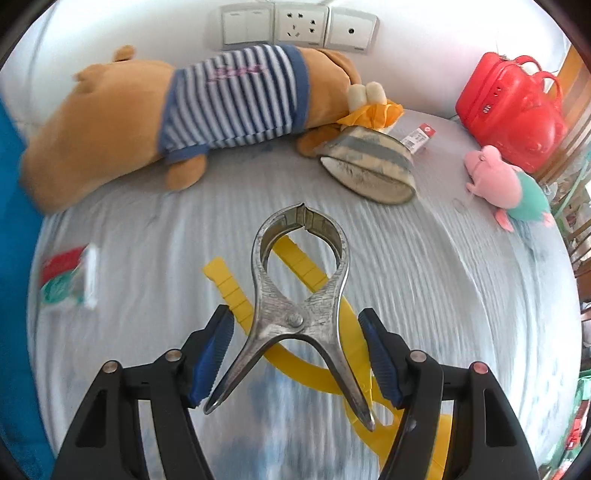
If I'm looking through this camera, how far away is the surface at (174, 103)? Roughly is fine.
184 millimeters
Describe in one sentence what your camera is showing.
A metal plier-like tool sits between two black gripper fingers above a grey sheet, with a yellow curved strip, a brown plush toy in a striped shirt, a pink and teal plush toy, a red bag-shaped item and other small things around it.
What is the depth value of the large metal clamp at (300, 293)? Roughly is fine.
205 millimeters
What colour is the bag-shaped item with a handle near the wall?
It is red.
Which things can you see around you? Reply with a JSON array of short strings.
["metal plier-like tool", "yellow curved strip", "brown plush toy in a striped shirt", "pink and teal plush toy", "red bag-shaped item with a handle", "grey striped fabric item", "small toy with orange cloth", "small red and white box", "clear packet with red and green parts", "wall sockets", "grey sheet", "black gripper fingers"]
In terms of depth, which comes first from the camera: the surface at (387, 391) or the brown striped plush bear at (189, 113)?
the surface at (387, 391)
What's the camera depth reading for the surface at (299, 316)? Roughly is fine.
87 millimeters
